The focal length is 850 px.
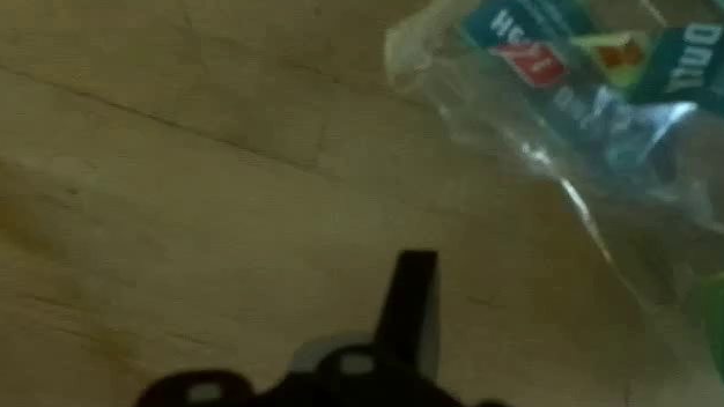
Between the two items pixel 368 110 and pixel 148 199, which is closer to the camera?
pixel 368 110

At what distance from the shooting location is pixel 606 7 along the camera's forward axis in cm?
16.6

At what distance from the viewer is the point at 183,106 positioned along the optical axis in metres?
0.203

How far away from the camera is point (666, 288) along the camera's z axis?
18.6 centimetres

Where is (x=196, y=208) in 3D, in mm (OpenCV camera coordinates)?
(-39, 1, 213)

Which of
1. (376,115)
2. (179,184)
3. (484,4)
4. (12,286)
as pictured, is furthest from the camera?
(12,286)

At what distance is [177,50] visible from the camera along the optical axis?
0.198 metres

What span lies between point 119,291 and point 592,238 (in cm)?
12.1

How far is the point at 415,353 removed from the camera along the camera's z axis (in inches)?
5.00

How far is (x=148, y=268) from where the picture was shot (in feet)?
0.735

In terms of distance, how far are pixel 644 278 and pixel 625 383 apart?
2.9 centimetres

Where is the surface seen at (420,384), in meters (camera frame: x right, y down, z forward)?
(0.008, 0.024, 0.112)

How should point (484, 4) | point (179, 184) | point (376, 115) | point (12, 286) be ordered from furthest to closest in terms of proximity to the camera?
1. point (12, 286)
2. point (179, 184)
3. point (376, 115)
4. point (484, 4)

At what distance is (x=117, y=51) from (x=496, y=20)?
9.0cm

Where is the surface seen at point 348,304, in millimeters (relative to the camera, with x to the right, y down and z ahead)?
(-3, 25, 212)

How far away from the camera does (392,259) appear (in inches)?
8.01

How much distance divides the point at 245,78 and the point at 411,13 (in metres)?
0.041

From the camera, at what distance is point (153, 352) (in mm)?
234

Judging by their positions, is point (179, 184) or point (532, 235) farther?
point (179, 184)

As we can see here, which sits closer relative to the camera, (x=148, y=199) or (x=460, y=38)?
(x=460, y=38)

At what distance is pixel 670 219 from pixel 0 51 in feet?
0.514

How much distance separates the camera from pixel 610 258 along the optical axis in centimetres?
18.8

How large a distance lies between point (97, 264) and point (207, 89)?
58 mm
